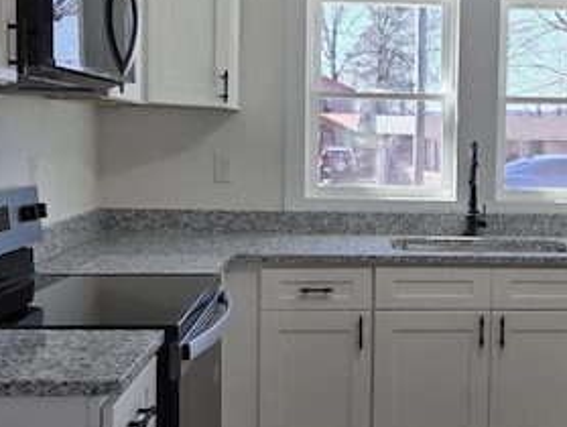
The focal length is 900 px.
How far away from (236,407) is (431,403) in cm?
71

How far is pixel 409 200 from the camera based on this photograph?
3771 mm

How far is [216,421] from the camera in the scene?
2586mm

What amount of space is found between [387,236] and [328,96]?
25.3 inches

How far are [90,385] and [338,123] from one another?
239 centimetres

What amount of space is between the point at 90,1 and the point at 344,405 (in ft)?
5.68

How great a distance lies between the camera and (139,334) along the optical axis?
6.38 ft

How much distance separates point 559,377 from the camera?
3.24 m

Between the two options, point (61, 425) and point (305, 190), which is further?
point (305, 190)

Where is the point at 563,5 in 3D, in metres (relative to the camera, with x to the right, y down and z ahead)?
(1.20, -0.90, 3.73)

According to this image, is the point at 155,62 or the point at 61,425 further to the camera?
the point at 155,62

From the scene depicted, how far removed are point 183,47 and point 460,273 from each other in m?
1.31

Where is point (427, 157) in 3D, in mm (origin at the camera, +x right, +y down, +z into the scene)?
(625, -242, 3833)

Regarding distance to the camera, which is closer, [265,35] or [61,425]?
[61,425]

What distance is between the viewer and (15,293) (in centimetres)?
240

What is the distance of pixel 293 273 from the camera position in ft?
10.7

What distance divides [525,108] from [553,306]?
98 cm

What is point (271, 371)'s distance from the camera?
329 cm

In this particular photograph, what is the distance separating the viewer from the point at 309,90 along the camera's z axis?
12.4ft

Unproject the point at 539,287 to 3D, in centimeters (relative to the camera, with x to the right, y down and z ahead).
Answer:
(94, 27, 321)

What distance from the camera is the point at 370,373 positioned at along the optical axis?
3.27 meters
